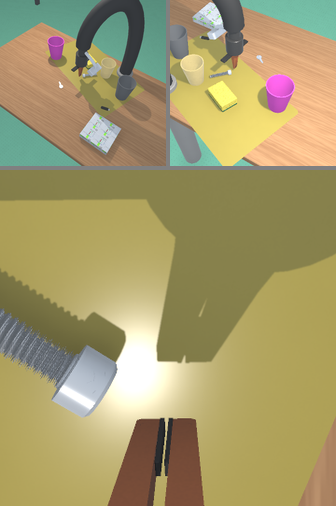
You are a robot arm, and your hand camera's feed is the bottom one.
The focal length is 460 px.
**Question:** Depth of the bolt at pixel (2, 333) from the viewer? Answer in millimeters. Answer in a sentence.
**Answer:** From the viewpoint of this photo, the bolt at pixel (2, 333) is 129 millimeters away.

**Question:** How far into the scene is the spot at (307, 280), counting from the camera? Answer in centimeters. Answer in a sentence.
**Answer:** The estimated depth of the spot at (307, 280) from the camera is 12.8 centimeters.

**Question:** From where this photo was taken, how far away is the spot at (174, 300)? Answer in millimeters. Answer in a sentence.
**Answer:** The spot at (174, 300) lies at roughly 133 millimeters from the camera.

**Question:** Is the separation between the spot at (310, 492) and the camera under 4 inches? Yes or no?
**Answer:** No

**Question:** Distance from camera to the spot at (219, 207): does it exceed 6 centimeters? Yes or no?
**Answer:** Yes

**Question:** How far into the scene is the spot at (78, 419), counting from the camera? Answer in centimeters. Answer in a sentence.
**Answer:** The spot at (78, 419) has a depth from the camera of 15.4 centimeters.

